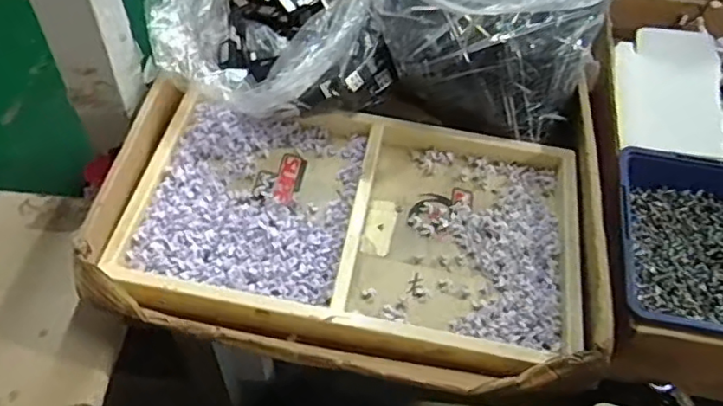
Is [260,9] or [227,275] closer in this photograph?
[227,275]

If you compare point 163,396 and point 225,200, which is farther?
point 163,396

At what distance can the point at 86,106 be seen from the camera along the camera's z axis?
1.489ft

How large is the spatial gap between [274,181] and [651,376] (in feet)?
1.002

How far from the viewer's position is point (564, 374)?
37.7 centimetres

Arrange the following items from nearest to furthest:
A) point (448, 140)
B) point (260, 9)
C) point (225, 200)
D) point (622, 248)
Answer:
point (622, 248) → point (225, 200) → point (448, 140) → point (260, 9)

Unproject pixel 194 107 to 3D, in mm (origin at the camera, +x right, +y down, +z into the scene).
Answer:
(-139, -79, 510)

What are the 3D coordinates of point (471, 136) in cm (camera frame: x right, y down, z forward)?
(9.1, -5.5, 51.3)

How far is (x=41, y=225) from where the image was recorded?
0.457 m

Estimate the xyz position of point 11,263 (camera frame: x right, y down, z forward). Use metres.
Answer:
(-0.252, 0.044, 0.437)

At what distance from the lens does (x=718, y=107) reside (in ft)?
1.873

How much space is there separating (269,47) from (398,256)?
0.224 meters

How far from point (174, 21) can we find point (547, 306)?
35.3 cm

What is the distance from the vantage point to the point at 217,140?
1.636ft

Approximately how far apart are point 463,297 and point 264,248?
5.75 inches

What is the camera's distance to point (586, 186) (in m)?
0.458

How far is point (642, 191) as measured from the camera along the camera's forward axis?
461 millimetres

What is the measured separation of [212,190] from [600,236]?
28.3cm

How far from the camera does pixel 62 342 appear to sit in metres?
0.403

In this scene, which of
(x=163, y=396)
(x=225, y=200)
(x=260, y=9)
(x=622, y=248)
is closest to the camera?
(x=622, y=248)

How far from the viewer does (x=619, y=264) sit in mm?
403

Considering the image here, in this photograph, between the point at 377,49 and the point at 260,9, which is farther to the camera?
the point at 260,9

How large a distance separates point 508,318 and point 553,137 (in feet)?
0.563
